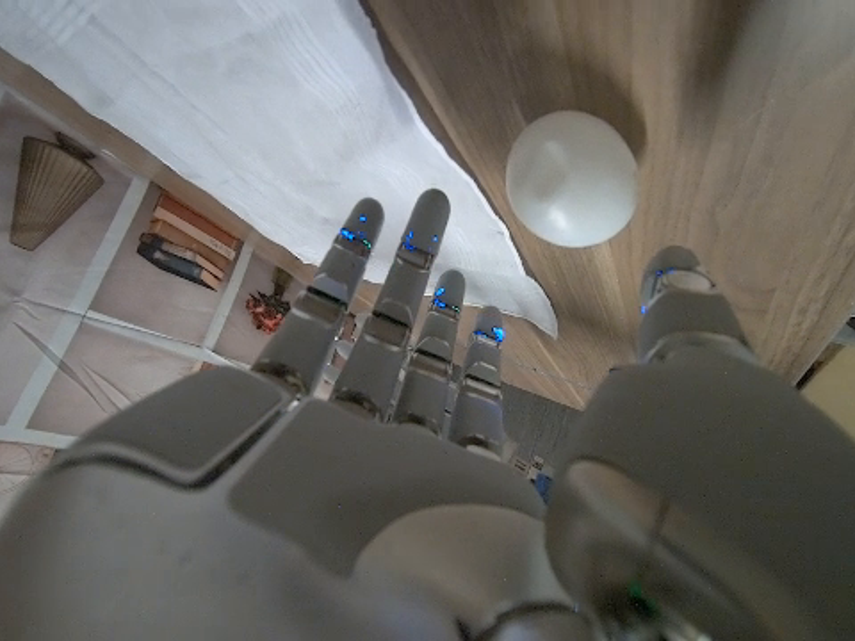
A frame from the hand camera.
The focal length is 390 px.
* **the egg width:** 0.044 meters
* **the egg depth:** 0.134 meters
